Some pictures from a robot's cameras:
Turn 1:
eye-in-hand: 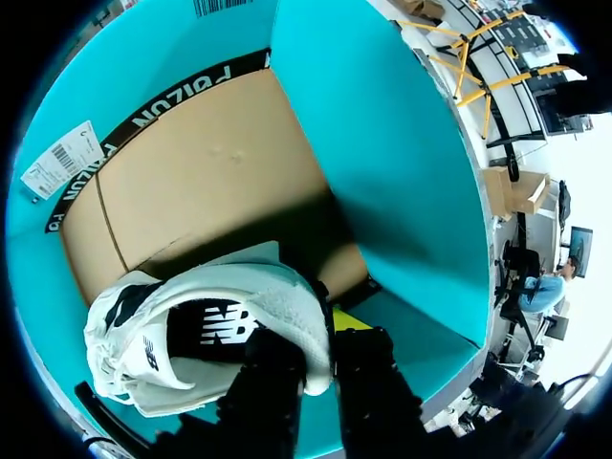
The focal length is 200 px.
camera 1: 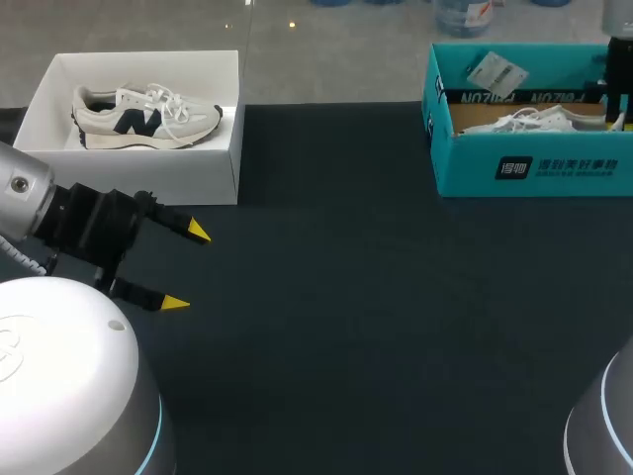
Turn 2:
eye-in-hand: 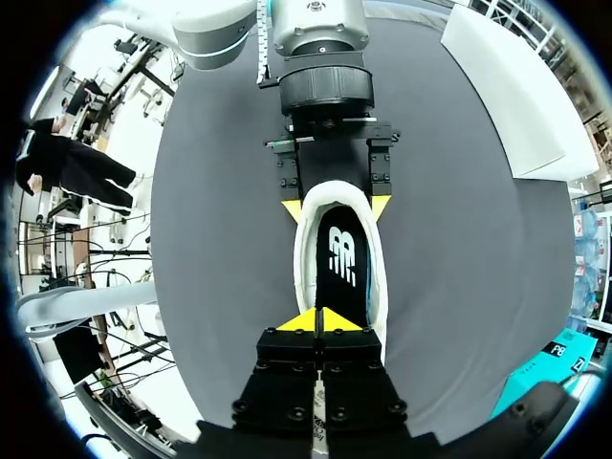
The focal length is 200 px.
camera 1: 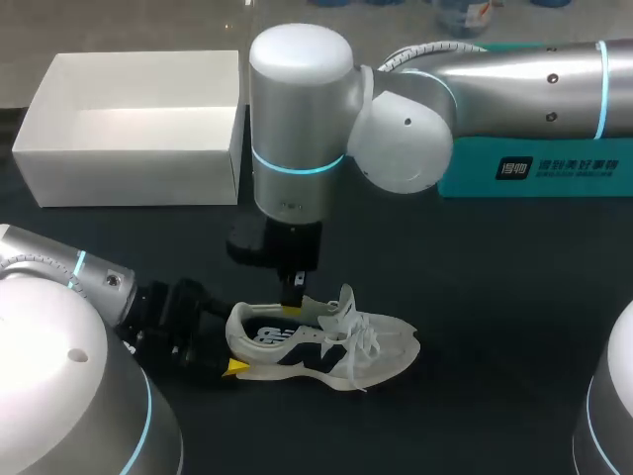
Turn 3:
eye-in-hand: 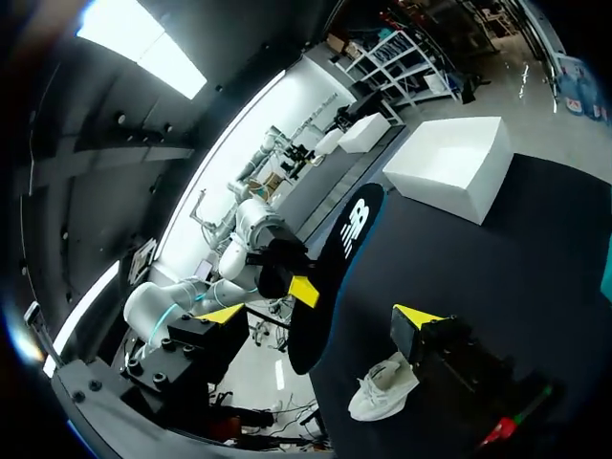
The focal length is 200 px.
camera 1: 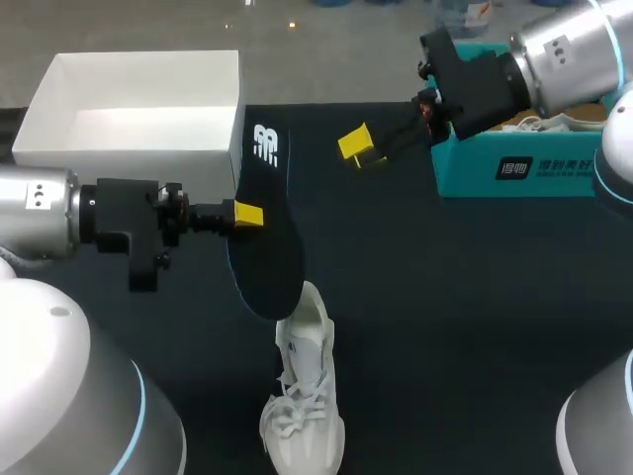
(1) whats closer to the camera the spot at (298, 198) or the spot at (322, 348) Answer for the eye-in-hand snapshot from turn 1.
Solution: The spot at (322, 348)
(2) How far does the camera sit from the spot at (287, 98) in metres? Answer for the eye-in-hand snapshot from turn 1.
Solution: 0.172 m
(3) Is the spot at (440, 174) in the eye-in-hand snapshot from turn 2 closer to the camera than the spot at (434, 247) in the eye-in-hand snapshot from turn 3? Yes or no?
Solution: Yes
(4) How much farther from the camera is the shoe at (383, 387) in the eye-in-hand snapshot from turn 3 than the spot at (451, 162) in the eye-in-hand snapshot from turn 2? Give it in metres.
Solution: 0.044 m
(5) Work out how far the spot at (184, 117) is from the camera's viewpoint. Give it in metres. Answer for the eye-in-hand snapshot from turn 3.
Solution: 2.805 m
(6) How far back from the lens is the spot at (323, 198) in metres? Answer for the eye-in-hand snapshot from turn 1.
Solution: 0.195 m
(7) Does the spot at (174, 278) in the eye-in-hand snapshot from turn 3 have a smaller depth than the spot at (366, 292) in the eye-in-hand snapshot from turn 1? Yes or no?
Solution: No
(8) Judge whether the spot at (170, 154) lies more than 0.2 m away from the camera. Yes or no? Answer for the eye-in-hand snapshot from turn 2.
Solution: Yes
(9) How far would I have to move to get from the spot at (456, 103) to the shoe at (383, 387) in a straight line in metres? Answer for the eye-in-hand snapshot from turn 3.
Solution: 3.488 m
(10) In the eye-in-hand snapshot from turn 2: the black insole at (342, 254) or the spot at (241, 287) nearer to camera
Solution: The black insole at (342, 254)
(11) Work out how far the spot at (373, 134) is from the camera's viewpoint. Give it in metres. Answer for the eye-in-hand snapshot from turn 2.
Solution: 0.164 m
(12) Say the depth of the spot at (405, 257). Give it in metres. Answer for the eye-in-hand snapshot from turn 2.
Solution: 0.235 m
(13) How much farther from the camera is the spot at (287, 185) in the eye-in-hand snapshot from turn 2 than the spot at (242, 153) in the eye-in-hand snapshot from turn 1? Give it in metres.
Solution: 0.030 m
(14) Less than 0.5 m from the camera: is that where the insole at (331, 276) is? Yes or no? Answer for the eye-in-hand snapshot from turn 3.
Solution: Yes
